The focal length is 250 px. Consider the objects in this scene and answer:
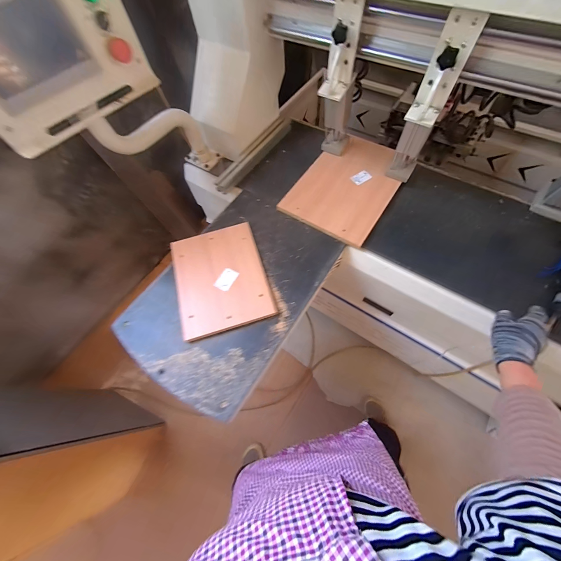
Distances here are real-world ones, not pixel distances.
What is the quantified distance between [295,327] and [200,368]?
35.17 inches

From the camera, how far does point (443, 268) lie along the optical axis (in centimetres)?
69.5

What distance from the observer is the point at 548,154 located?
117.6 cm

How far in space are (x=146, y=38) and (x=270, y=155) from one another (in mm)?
735

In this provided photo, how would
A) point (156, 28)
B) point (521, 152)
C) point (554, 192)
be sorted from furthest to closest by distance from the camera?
point (521, 152), point (156, 28), point (554, 192)

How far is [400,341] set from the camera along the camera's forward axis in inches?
43.73

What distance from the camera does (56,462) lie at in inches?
28.63

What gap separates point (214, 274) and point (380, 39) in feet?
2.334

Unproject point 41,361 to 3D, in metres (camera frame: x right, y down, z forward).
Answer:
(-1.244, 0.420, 1.288)

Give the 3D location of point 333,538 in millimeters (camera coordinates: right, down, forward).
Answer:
(48, 232, 223)

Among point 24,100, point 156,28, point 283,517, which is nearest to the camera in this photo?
point 283,517

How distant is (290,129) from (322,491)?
106.4 cm

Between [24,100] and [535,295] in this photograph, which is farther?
[535,295]

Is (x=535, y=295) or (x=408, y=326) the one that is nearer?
(x=535, y=295)

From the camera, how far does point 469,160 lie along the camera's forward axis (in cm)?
138.9

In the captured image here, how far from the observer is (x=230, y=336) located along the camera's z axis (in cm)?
62.2

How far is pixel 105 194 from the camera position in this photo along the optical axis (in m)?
1.161

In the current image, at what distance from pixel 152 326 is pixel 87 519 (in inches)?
41.77

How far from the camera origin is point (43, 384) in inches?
51.23

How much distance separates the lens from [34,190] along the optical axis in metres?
0.934

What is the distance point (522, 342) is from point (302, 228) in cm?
56.0

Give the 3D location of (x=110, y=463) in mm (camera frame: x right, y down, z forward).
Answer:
(-781, 840, 1138)

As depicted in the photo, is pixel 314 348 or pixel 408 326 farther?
pixel 314 348
